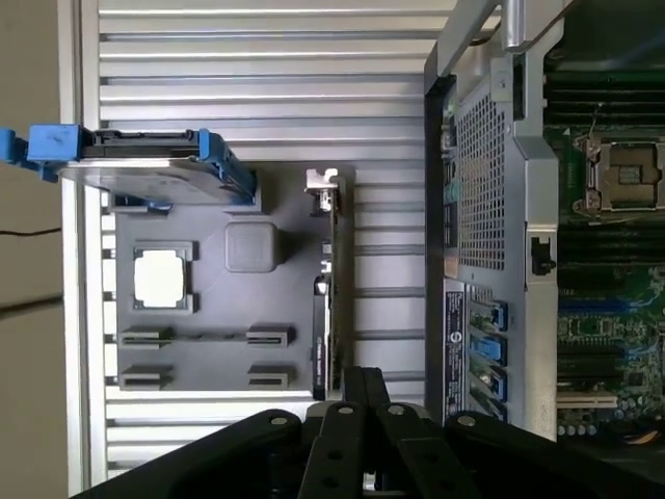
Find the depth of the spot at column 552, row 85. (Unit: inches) about 13.9 inches
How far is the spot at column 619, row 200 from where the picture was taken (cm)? about 35.6 centimetres
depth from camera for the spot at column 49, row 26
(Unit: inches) about 47.7 inches
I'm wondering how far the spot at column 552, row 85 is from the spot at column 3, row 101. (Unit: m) about 1.493 metres
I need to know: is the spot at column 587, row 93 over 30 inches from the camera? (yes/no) no
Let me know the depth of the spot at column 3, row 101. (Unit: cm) about 121.7 centimetres
